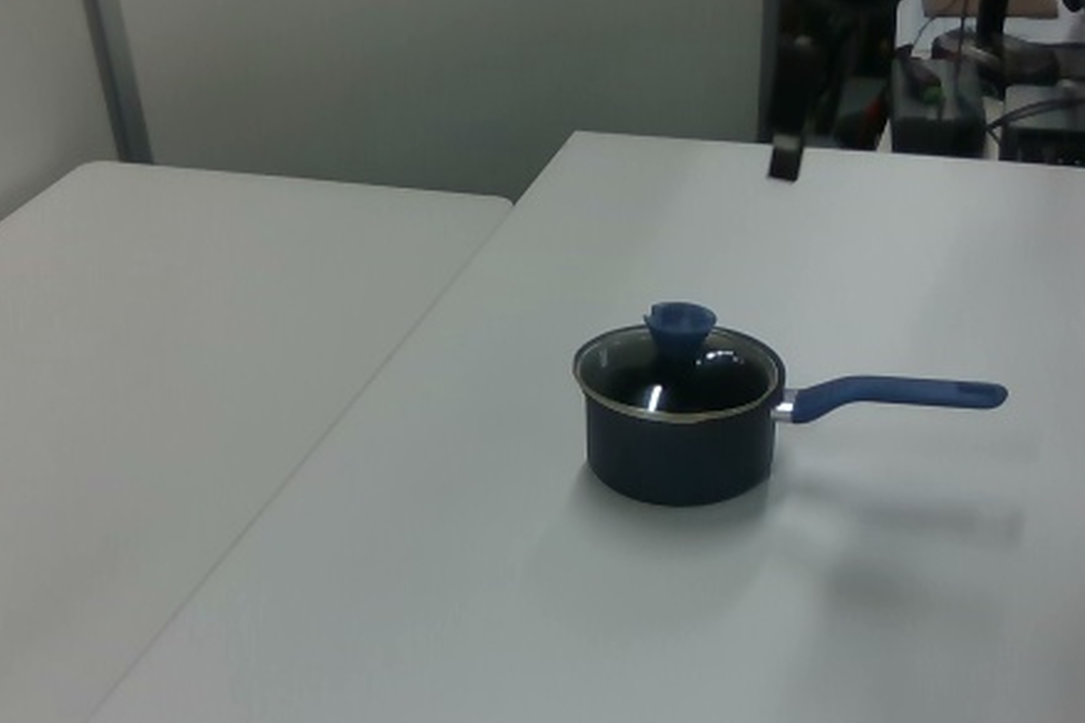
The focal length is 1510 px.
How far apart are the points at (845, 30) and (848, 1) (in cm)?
5.4
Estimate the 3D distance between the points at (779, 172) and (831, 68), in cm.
7.6
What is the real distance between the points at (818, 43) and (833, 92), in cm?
10.6
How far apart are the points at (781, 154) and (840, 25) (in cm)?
9.5
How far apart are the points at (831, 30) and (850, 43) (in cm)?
4.4
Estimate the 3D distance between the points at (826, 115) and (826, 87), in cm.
9.7
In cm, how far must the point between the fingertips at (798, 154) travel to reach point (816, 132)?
4.4
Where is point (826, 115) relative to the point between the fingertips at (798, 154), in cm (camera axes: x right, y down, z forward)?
2.4, -3.5, 2.0
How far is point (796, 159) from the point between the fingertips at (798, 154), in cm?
5.3
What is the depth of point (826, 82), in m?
1.031
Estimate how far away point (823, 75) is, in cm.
103.2
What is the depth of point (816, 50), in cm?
99.3
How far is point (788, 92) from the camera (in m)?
1.009
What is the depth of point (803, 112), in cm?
101.1
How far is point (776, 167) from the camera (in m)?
1.059
